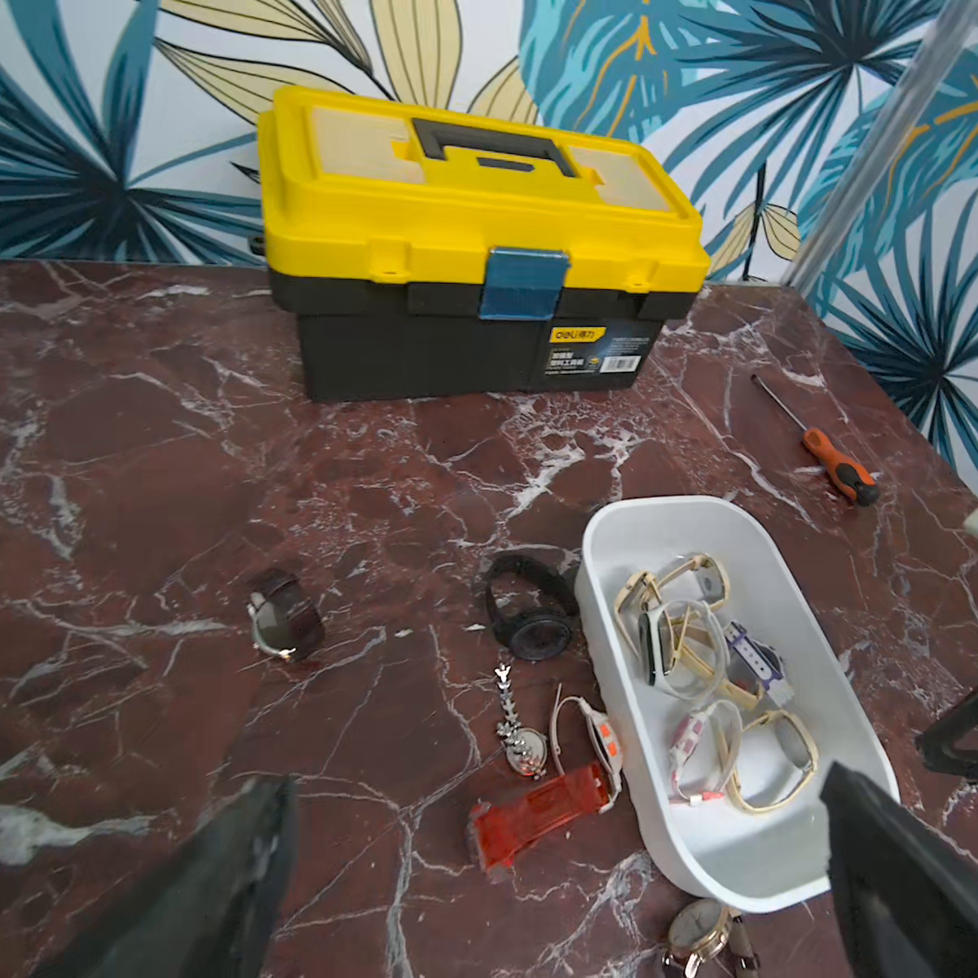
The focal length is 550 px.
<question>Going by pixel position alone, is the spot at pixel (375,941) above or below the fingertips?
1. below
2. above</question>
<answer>1. below</answer>
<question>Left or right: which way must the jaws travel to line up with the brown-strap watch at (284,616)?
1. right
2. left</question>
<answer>2. left</answer>
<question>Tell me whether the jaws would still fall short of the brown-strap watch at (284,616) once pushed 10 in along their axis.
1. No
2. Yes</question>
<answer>1. No</answer>
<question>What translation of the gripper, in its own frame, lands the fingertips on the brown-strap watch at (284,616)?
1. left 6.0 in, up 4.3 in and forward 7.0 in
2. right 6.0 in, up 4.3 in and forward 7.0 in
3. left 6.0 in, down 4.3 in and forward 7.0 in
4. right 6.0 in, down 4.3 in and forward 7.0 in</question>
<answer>3. left 6.0 in, down 4.3 in and forward 7.0 in</answer>
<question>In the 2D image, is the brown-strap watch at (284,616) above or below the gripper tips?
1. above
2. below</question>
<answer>1. above</answer>
